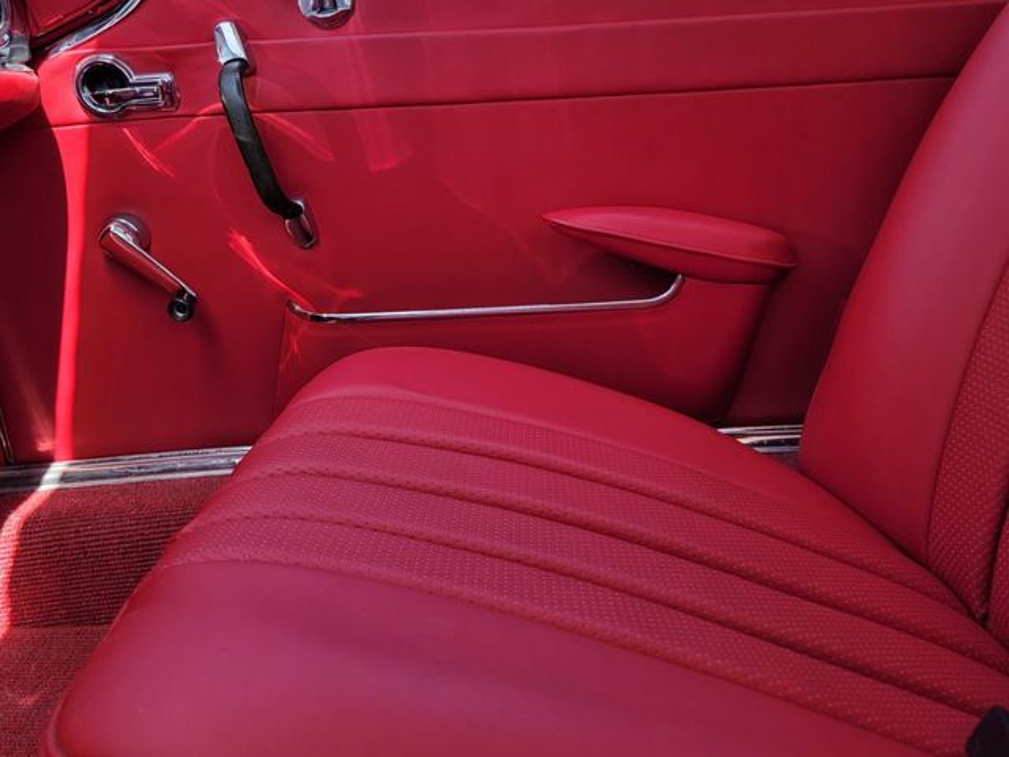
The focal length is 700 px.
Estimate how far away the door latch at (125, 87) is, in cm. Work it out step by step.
Opposite edges: (75, 85), (176, 86)
True size: about 10.9 cm
Apparent size = sqrt((176 - 75)^2 + (86 - 85)^2) = 101 px
Depth = focal length * true size / apparent size = 700 * 10.9 / 101 = 75.5 cm
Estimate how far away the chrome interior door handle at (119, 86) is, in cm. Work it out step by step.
Opposite edges: (74, 84), (176, 84)
True size: about 10.9 cm
Apparent size = 176 - 74 = 102 px
Depth = focal length * true size / apparent size = 700 * 10.9 / 102 = 74.8 cm
